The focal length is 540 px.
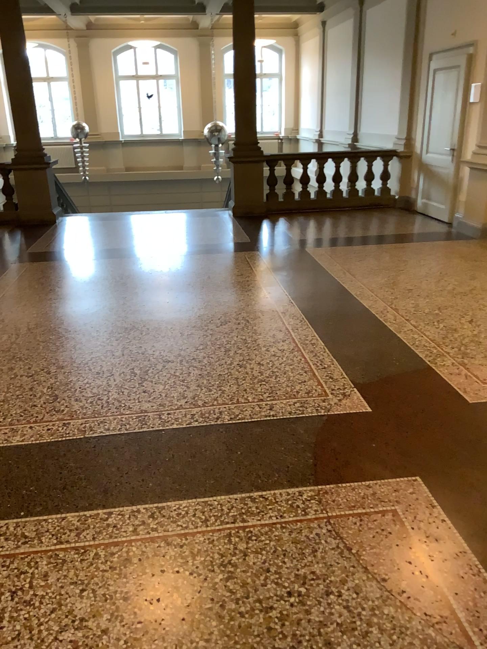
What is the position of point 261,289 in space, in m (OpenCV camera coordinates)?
(0.17, -0.26, 4.88)

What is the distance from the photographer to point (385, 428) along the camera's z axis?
2699mm

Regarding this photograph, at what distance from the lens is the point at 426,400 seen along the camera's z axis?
2.95m

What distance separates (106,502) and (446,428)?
1645mm

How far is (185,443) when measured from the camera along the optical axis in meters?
2.61

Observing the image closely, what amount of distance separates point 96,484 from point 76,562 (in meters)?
0.43

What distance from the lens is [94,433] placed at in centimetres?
270

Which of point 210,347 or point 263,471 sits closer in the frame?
point 263,471

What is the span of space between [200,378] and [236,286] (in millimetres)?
1831

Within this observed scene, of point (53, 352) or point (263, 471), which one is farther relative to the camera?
point (53, 352)

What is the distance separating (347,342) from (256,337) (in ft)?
2.10

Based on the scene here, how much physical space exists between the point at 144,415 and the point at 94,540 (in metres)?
0.90

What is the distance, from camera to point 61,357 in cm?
357

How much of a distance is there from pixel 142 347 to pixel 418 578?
237 centimetres

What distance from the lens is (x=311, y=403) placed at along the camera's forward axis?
2.95 m

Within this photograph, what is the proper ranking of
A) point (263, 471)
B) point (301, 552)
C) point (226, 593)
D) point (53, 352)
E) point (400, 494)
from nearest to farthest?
point (226, 593)
point (301, 552)
point (400, 494)
point (263, 471)
point (53, 352)

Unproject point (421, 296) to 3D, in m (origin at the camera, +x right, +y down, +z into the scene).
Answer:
(1.53, -0.18, 4.63)

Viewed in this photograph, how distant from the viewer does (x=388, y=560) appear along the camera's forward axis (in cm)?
190

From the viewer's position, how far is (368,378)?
10.6 feet

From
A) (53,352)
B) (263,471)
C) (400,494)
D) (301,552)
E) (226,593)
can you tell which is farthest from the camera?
(53,352)

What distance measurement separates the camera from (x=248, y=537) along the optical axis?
2.02m

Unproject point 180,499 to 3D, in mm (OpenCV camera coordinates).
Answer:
(-257, 752, 2227)

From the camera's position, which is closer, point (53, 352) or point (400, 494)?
point (400, 494)
